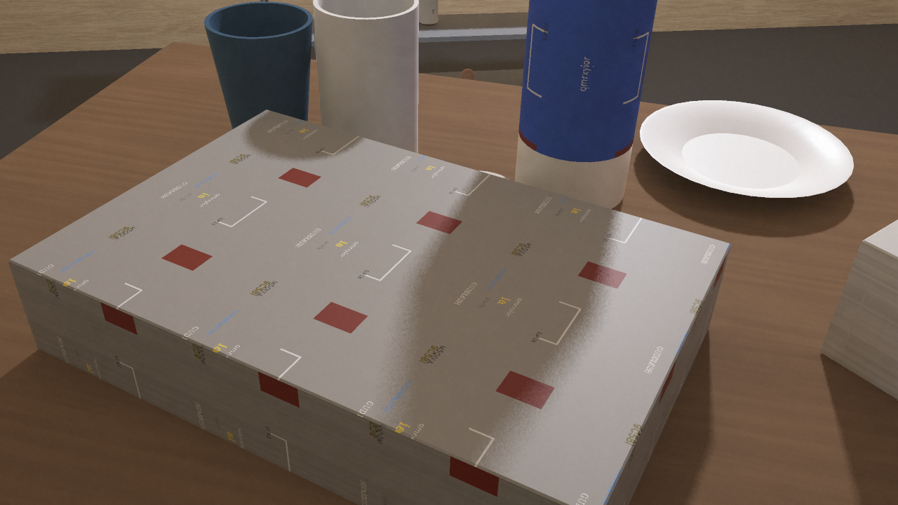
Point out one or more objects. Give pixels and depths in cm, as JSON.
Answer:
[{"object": "plate", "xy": [746, 149], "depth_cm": 62.5}, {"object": "box", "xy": [383, 318], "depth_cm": 37.1}]

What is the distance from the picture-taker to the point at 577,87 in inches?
19.68

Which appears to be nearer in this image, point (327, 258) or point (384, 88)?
point (327, 258)

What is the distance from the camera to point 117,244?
0.412 metres

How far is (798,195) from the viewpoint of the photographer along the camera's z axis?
21.55 inches

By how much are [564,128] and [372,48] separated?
131mm

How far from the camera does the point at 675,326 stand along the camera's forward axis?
14.63 inches

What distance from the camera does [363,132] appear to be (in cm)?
56.3

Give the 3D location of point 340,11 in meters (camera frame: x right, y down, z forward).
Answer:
(-0.074, -0.165, 0.575)

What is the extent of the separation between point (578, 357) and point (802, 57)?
10.211 feet

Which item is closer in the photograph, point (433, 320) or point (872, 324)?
point (433, 320)

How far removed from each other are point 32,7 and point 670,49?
2.270 meters

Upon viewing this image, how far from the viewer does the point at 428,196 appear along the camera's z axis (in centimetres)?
45.7

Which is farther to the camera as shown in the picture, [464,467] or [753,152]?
[753,152]

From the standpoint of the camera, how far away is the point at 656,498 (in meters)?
0.365

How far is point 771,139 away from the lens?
63.6 centimetres

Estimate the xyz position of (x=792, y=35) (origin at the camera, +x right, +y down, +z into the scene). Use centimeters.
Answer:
(134.8, -85.2, 328.6)

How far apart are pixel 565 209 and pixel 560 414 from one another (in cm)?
15.1
